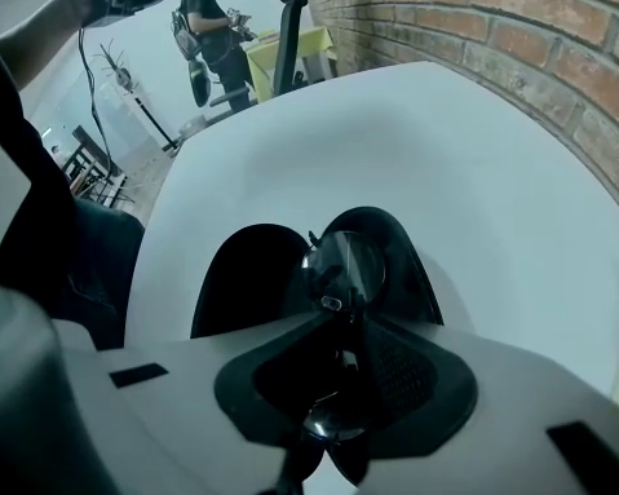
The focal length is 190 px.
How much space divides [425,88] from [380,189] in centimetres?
24.5

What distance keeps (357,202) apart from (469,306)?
0.407 feet

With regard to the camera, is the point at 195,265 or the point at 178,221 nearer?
the point at 195,265

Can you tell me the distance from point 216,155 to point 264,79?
133.6 cm

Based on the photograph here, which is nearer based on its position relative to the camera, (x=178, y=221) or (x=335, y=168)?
(x=335, y=168)

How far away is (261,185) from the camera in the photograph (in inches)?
8.71

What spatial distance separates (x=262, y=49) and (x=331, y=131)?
4.724 feet

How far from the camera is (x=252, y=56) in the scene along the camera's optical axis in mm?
982

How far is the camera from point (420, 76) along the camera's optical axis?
0.239m

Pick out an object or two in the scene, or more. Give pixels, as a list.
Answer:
- black glasses case (242, 278)
- dark-lensed glasses (345, 268)
- person (212, 22)

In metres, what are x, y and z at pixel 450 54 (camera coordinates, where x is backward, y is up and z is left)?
(-0.208, 0.383, -0.267)

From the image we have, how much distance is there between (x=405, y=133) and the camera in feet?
0.615

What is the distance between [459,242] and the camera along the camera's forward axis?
0.122 metres

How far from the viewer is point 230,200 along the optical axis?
227mm

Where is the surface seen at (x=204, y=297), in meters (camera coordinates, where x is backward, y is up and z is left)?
(-0.114, -0.031, 0.063)

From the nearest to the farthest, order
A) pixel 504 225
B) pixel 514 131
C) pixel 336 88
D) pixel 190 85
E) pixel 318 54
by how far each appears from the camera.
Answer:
pixel 504 225
pixel 514 131
pixel 336 88
pixel 318 54
pixel 190 85

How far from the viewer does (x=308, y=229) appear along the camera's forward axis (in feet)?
0.573

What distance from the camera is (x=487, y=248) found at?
0.366 ft
